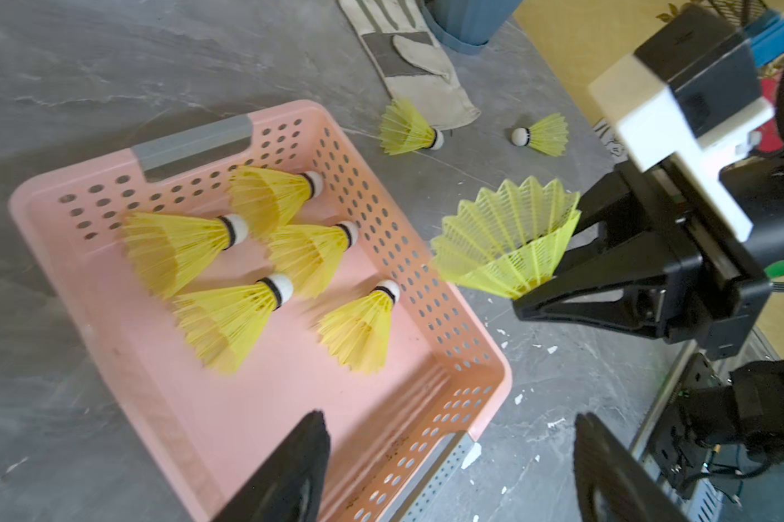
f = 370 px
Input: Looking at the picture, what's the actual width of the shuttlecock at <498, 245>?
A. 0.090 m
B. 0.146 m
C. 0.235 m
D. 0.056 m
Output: D
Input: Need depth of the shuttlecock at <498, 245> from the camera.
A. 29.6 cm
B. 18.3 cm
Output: B
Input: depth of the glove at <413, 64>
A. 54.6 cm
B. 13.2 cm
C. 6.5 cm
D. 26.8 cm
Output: A
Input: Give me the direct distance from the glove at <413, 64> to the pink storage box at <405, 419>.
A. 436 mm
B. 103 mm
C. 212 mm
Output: A
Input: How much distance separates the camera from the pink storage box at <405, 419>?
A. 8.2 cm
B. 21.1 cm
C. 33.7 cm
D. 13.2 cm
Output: C
